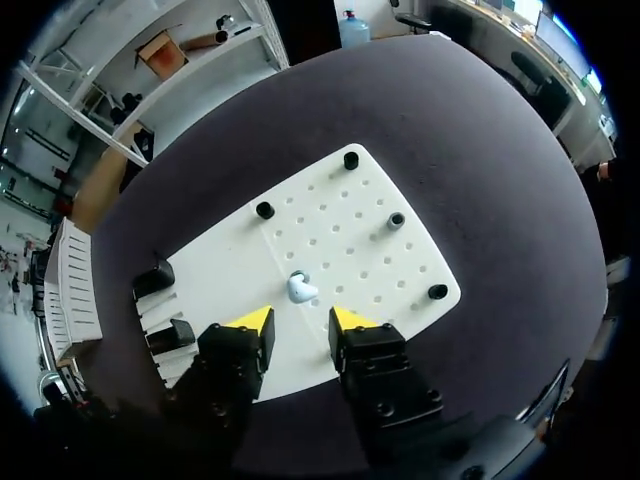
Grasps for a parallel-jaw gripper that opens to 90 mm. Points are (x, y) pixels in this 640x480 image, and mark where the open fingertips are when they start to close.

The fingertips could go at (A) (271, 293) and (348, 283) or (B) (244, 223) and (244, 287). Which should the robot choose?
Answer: A

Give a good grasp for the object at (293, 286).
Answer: [[308, 261], [309, 315]]

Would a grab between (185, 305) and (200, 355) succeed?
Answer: Yes

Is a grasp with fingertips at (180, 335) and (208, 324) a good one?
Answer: Yes

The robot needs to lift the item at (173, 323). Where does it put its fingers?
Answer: [[186, 305], [200, 355]]

